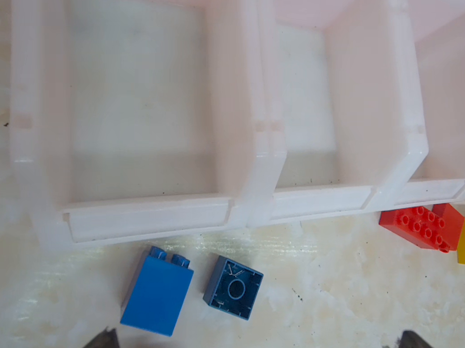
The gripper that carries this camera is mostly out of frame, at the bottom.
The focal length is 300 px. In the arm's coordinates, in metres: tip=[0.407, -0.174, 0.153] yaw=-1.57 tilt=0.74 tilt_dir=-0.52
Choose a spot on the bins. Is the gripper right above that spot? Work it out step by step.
Bins: pixel (140, 209)
Going straight down, the gripper lands at: (190, 286)
Offset right in the picture ≈ -0.033 m
Offset up in the picture ≈ 0.044 m
Picture right, in the arm's axes = (cos(yaw), sin(yaw)) = (cos(-1.57), sin(-1.57)) = (0.001, -1.000)
Picture up, in the arm's axes = (-sin(yaw), cos(yaw)) = (1.000, 0.001)
Move = offset right · picture right + offset up · picture up = -0.033 · (0.001, -1.000) + 0.044 · (1.000, 0.001) = (0.044, 0.033) m
Target = tip + move = (0.407, -0.174) + (0.044, 0.033) = (0.451, -0.141) m
Length of the move = √(0.044² + 0.033²) = 0.055 m
Lined up (within 0.02 m)? 0.055 ≥ 0.02, so no
